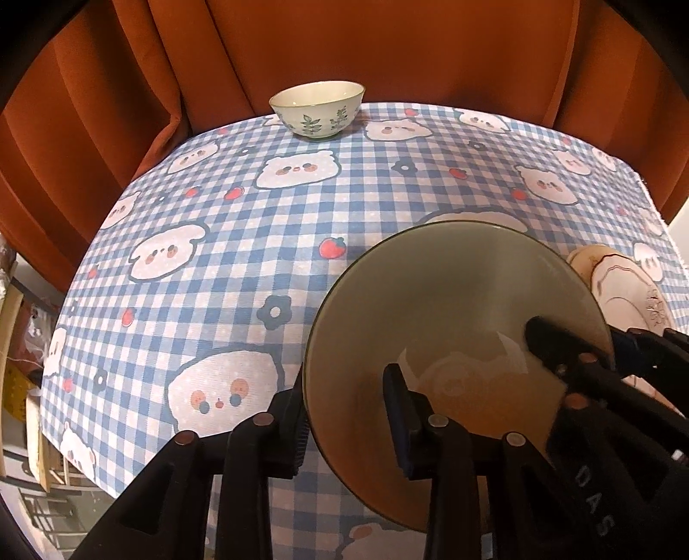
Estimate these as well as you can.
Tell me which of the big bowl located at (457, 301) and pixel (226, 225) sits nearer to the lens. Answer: big bowl located at (457, 301)
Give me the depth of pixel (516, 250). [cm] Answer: 10.5
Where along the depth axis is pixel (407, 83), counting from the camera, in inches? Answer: 13.2
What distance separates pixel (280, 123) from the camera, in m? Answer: 0.366
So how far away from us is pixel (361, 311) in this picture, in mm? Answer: 114
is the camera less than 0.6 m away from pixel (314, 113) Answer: Yes.
